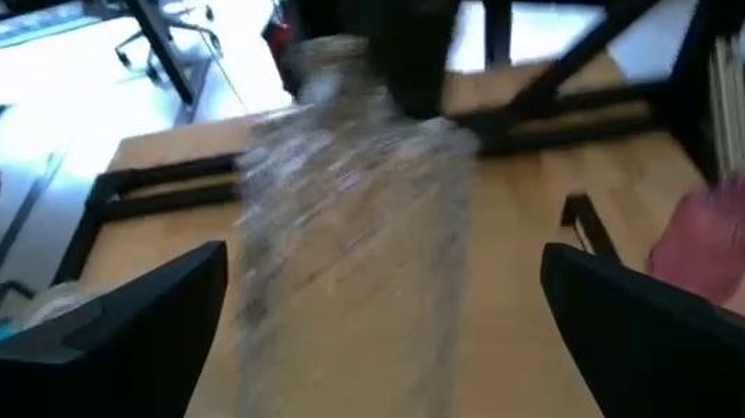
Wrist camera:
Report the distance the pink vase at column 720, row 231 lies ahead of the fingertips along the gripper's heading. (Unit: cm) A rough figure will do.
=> Around 22 centimeters.
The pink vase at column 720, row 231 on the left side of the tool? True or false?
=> False.
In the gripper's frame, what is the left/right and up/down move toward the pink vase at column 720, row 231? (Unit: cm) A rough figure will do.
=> Right: 28 centimeters, then down: 10 centimeters.
